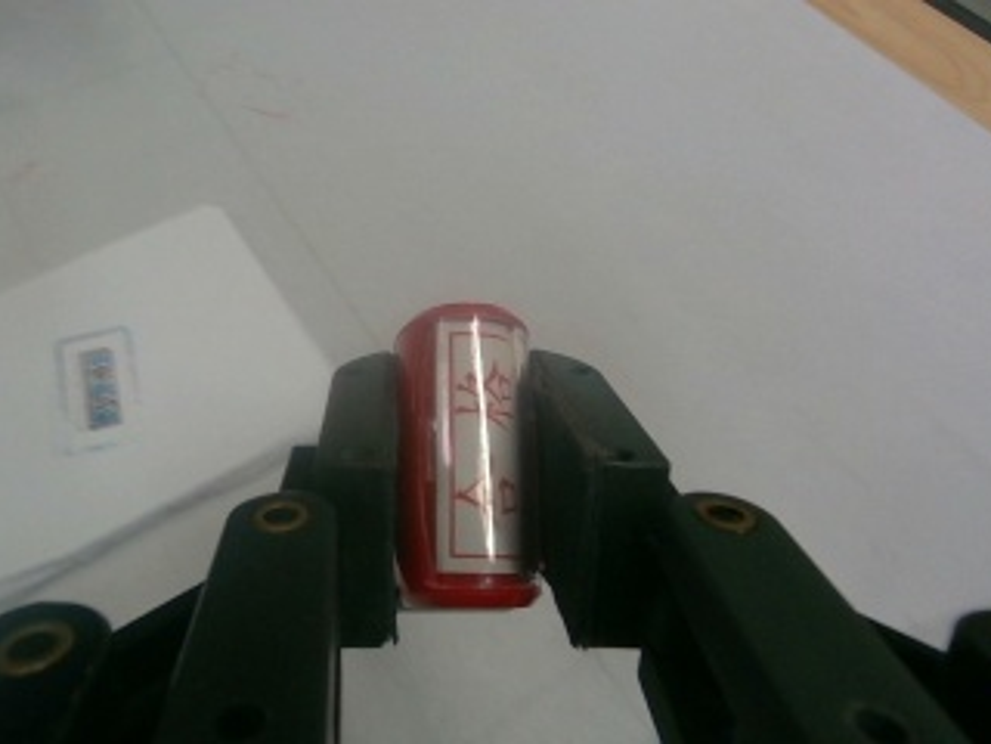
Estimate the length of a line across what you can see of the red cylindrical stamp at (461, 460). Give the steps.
Real size ≈ 4.5 cm
Opposite edges: (454, 304), (469, 605)
Size in pixels = √((469 - 454)² + (605 - 304)²) = 301 px
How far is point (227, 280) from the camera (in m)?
0.244
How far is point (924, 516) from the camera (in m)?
0.215
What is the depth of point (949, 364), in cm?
24.2
